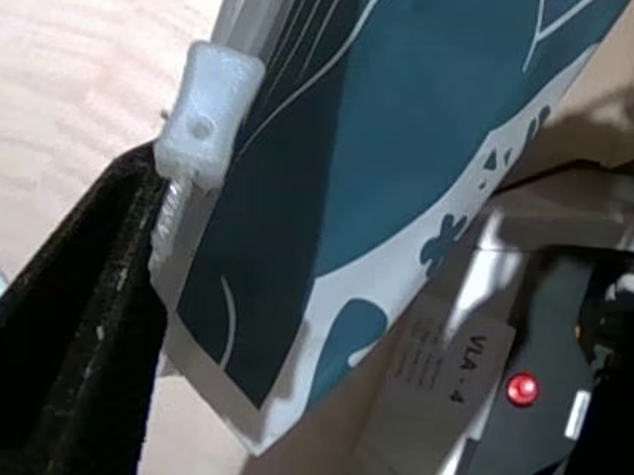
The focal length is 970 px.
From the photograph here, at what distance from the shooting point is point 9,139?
34.4 cm

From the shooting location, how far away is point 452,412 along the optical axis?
2.697 feet

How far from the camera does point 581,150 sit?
1011 millimetres

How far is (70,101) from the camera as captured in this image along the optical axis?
0.348m

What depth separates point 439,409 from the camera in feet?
2.700

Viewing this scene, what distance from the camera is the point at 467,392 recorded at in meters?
0.826

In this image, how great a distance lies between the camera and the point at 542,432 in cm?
82.1

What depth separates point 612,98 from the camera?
1.083m

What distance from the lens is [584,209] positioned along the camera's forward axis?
88.8 centimetres
